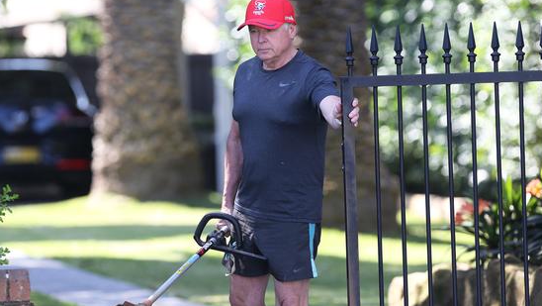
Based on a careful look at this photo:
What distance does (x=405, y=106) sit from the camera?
29.7 metres

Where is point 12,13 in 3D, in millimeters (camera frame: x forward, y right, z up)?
(69137, -7318, 3946)

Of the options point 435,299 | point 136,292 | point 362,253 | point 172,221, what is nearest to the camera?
point 435,299

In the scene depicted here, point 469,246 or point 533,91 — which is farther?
point 533,91

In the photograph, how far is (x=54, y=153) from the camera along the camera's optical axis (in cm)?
3105

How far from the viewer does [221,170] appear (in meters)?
33.2

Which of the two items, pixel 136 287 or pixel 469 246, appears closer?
pixel 469 246

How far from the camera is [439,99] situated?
90.4 feet

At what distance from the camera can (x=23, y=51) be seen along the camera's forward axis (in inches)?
2457

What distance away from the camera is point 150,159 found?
3081 cm

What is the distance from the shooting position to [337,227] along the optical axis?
2412 centimetres

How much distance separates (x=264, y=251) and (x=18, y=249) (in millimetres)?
12623

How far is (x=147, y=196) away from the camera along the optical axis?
30.8m

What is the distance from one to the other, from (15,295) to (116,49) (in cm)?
2059

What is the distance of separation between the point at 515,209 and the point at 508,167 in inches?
416

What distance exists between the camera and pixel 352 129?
9.57 m

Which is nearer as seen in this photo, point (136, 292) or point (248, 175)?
point (248, 175)

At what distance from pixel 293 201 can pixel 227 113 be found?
909 inches

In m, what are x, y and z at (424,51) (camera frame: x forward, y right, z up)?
(9.52, 0.60, 0.40)

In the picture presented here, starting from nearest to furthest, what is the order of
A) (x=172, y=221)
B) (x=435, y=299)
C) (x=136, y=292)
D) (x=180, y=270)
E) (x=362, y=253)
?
(x=180, y=270)
(x=435, y=299)
(x=136, y=292)
(x=362, y=253)
(x=172, y=221)

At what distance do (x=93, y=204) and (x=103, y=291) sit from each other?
506 inches

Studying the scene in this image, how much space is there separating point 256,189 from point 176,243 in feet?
42.2

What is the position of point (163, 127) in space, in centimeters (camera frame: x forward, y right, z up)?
(3105, -136, 33)
